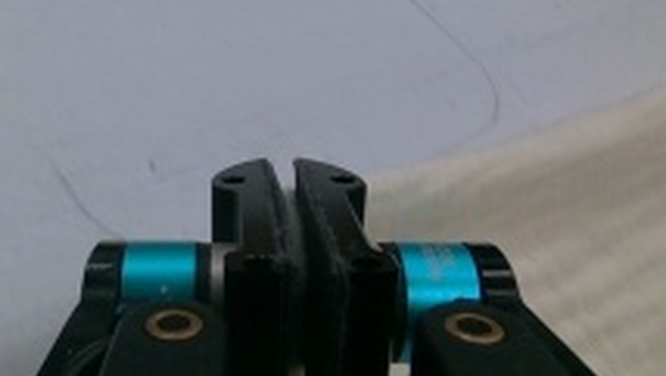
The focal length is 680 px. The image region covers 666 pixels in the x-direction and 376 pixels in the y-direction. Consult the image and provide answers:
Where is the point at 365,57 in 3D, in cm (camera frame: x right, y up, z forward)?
(0.9, 4.2, 22.3)

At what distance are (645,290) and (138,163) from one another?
13.8 cm

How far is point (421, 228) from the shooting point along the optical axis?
0.185 metres

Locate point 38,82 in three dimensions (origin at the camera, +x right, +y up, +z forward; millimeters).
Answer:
(-80, 29, 173)

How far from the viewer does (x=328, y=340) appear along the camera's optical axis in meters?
0.083

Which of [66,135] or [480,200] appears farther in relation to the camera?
[480,200]

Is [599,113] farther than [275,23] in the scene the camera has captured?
Yes

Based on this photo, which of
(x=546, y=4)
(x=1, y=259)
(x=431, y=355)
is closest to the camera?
(x=431, y=355)

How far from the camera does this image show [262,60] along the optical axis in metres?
0.207

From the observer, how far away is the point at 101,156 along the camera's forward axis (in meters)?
0.164

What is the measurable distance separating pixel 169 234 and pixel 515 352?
0.103 metres

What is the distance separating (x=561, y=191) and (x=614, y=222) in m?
0.016

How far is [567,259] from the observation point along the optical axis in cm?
19.4

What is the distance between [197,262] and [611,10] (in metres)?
0.254

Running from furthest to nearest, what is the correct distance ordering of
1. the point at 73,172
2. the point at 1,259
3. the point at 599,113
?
the point at 599,113 → the point at 73,172 → the point at 1,259

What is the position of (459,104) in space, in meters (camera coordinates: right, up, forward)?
(0.038, 0.026, 0.223)

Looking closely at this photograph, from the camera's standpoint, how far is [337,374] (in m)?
0.081

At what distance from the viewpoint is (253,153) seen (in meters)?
0.182

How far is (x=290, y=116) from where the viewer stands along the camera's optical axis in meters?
0.195

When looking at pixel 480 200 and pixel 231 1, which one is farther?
pixel 231 1

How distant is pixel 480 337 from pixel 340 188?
3.4 centimetres

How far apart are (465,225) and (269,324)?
117 millimetres

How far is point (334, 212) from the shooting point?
0.305 ft
